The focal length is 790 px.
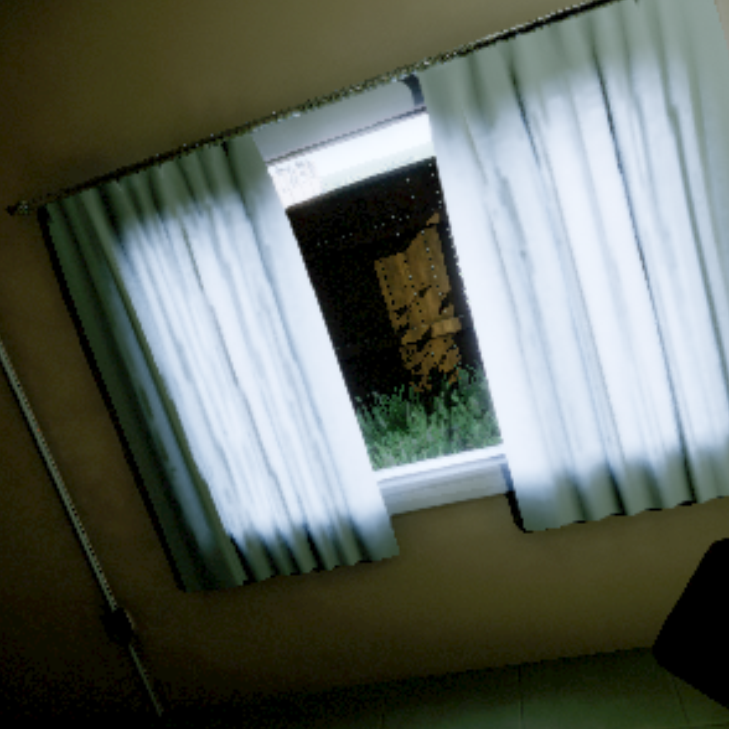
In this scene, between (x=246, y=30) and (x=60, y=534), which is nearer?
(x=246, y=30)

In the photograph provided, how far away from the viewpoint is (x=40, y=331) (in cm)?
281

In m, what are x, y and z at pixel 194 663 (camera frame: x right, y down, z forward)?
(-0.70, 1.23, 3.18)

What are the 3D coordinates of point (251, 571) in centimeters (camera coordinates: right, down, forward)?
(-43, 78, 293)

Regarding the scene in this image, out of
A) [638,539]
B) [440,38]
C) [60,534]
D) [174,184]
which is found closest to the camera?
[440,38]

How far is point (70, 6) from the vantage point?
244cm

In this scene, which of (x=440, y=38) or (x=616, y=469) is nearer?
(x=440, y=38)

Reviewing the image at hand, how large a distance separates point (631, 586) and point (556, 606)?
262mm

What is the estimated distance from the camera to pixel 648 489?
2655 mm

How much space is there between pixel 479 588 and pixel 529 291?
1.12 meters

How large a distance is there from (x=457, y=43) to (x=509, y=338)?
2.92 feet

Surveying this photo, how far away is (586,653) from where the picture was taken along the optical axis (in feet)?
9.61

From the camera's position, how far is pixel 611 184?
2.38 meters

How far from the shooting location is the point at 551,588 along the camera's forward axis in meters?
2.86

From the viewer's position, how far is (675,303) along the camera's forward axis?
246 cm

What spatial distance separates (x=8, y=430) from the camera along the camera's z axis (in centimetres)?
295

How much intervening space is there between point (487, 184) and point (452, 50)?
392mm

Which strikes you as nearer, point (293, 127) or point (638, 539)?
point (293, 127)

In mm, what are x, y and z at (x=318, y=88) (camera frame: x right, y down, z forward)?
(-150, -843, 2434)

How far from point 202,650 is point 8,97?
219 cm

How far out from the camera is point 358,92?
2.36 m

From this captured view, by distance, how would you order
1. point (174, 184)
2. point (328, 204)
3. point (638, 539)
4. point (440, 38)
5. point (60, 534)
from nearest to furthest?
point (440, 38)
point (174, 184)
point (638, 539)
point (60, 534)
point (328, 204)

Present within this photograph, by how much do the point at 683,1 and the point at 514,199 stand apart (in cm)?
66
